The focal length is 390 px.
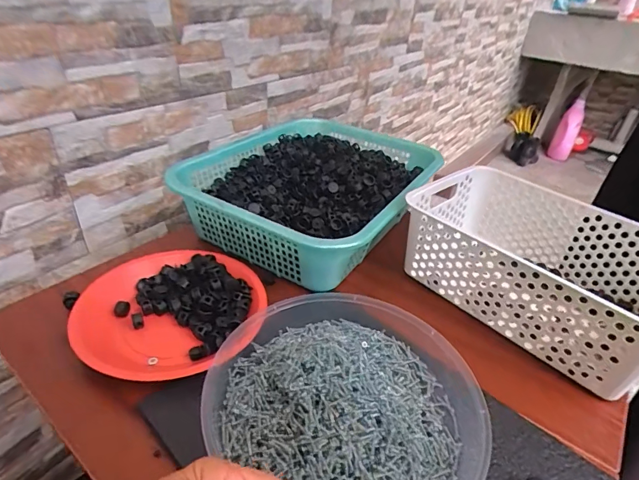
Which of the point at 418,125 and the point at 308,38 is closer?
the point at 308,38

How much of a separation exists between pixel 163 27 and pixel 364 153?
349 millimetres

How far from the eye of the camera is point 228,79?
2.246 feet

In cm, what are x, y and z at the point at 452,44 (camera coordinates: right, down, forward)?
(48.2, -70.6, 142.7)

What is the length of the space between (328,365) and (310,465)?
77mm

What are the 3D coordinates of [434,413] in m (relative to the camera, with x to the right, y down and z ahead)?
(0.105, 0.158, 0.359)

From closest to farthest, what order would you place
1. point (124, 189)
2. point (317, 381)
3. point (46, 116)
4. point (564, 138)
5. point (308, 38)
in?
1. point (317, 381)
2. point (46, 116)
3. point (124, 189)
4. point (308, 38)
5. point (564, 138)

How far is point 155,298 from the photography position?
0.445 metres

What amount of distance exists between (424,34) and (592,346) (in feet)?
3.674

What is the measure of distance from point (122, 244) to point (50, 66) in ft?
0.921

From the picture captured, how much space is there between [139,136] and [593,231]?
648 millimetres

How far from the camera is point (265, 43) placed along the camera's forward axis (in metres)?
0.718

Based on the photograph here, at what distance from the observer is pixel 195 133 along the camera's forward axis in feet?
2.196

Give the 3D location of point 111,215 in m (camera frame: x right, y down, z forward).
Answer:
(-0.318, -0.037, 0.606)

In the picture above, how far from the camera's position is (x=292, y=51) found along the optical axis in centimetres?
79.6

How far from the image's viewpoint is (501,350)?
1.513ft

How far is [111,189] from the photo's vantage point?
1.939ft

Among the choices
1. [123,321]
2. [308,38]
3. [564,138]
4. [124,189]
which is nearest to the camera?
[123,321]

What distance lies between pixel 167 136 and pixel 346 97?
54.1cm

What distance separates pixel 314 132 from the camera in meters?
0.759

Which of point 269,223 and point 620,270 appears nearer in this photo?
point 269,223

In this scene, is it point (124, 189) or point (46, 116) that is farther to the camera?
point (124, 189)

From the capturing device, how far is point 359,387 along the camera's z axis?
1.090 feet
